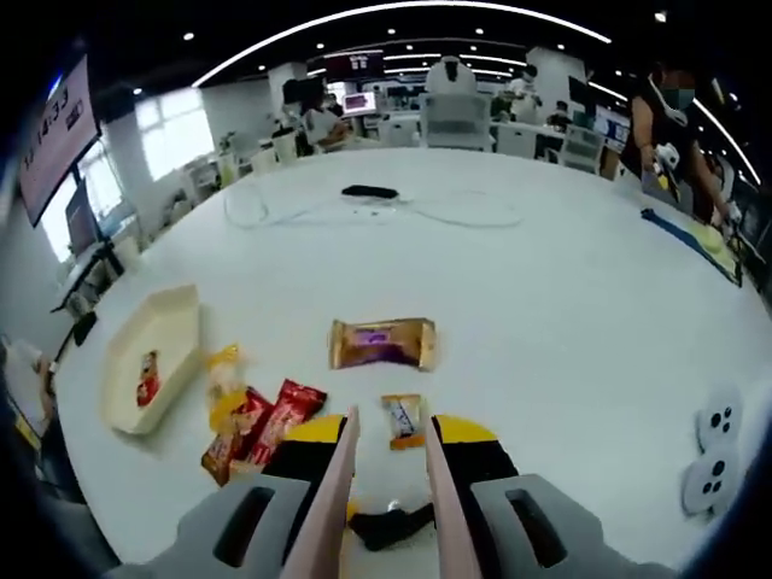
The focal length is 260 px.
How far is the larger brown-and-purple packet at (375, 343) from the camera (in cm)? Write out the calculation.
Physical size ≈ 8.5 cm
Opposite edges: (329, 343), (436, 343)
Size in pixels = 436 − 329 = 107 px
Distance = focal length × physical size / size in pixels = 260 × 8.5 / 107 = 20.7 cm
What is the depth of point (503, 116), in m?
2.092
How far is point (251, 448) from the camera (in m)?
0.135
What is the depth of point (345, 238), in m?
0.341
